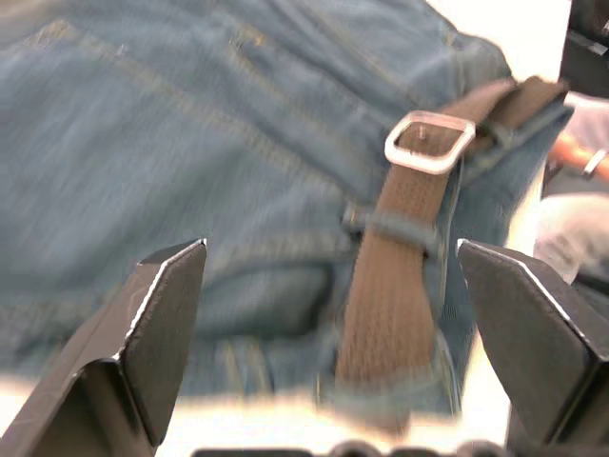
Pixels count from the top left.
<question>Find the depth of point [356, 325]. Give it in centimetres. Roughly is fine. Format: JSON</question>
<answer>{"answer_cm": 16}</answer>
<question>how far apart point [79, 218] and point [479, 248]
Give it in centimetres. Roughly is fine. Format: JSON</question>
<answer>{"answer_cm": 15}</answer>
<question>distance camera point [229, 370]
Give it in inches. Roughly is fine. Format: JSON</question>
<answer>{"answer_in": 6}</answer>
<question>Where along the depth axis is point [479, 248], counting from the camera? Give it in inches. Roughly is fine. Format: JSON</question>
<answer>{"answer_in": 4}</answer>
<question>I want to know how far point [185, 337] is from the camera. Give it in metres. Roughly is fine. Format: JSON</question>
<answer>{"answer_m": 0.09}</answer>
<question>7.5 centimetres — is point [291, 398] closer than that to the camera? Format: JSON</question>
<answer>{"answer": false}</answer>
